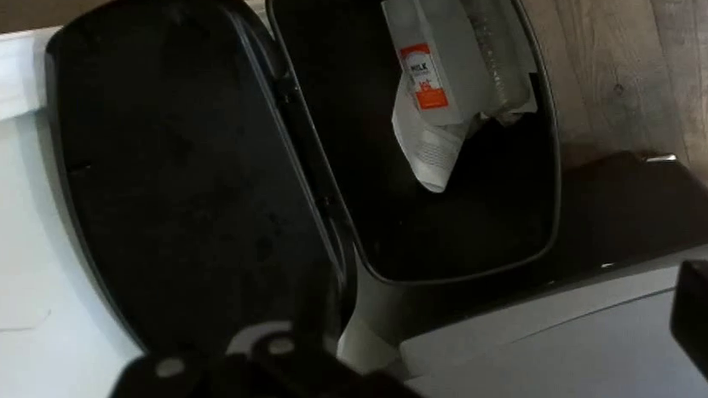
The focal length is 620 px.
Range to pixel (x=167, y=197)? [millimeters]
593mm.
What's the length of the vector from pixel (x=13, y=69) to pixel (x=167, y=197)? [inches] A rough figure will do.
6in.
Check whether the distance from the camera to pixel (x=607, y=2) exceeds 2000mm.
No.
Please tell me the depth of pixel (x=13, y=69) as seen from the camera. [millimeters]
495mm.
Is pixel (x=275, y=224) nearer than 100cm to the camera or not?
Yes.
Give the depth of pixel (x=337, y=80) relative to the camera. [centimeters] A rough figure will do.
83cm.
